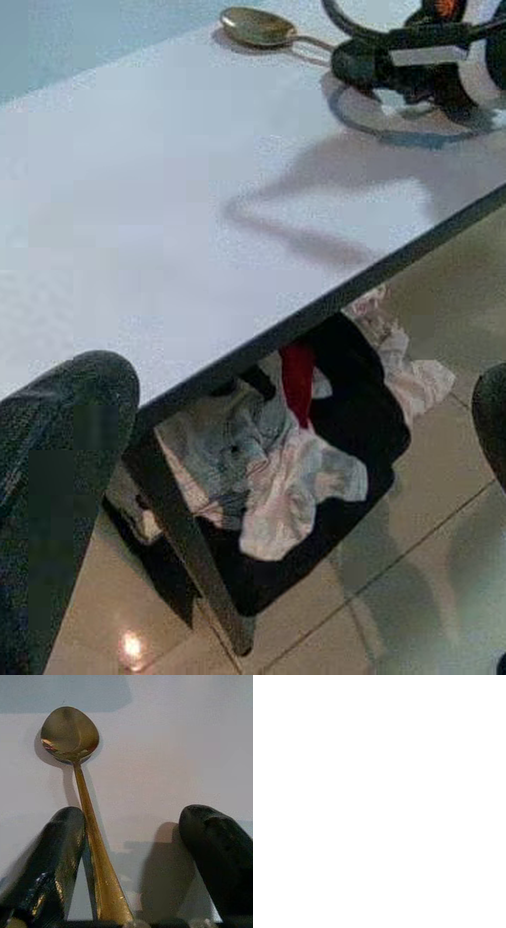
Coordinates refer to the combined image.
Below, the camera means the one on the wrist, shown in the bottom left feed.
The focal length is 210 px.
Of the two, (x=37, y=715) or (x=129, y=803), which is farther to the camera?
(x=37, y=715)

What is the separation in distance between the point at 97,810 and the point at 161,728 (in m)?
0.082

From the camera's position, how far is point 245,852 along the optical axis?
0.212ft

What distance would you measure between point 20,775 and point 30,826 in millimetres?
36

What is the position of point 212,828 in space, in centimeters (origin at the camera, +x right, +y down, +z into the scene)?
(3.0, 0.9, 7.6)

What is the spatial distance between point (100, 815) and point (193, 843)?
50 mm

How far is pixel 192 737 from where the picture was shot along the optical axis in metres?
0.153

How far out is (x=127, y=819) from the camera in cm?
11.4

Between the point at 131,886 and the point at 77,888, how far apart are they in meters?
0.024

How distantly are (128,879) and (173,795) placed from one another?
0.054 m

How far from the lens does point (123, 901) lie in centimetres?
7.9

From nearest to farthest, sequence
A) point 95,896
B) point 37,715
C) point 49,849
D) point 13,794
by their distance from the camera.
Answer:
point 49,849 < point 95,896 < point 13,794 < point 37,715

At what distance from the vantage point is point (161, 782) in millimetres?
129

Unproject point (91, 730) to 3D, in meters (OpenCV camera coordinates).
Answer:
(-0.023, -0.046, 0.139)

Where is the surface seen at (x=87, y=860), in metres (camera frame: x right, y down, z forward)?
(-0.019, 0.028, 0.101)

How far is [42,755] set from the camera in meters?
0.136

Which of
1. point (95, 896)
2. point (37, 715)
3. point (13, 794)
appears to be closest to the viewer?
point (95, 896)

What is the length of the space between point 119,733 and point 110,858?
0.293 ft

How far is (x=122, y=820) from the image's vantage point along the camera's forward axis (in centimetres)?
11.4

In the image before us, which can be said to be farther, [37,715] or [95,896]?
[37,715]

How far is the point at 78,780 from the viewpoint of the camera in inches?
4.80

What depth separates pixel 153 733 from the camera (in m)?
0.153
